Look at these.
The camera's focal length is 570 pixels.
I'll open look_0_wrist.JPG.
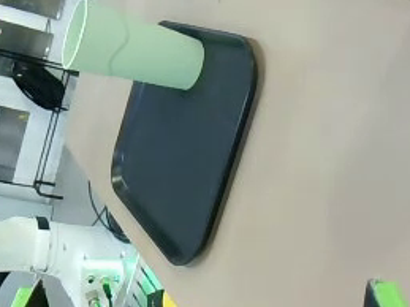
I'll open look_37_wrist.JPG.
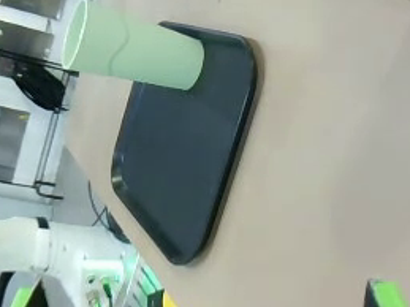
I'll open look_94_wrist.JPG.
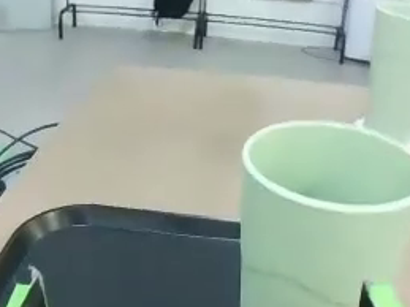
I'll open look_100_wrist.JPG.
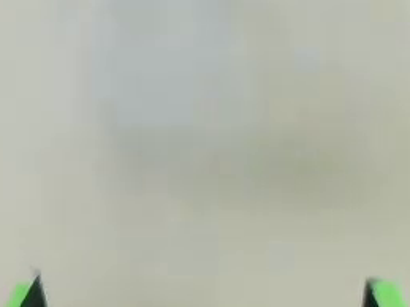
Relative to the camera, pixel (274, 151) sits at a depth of 368 mm.
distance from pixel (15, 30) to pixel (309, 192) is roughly 222 mm
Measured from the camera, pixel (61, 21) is 358 mm away.
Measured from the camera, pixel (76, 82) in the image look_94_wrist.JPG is 3163 mm away.
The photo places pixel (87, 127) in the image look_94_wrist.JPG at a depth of 656 mm.
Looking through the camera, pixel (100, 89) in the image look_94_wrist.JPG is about 774 mm away.
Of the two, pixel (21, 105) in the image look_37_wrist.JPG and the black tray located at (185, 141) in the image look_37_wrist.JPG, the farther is pixel (21, 105) in the image look_37_wrist.JPG.
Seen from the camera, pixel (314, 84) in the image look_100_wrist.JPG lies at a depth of 356 mm.
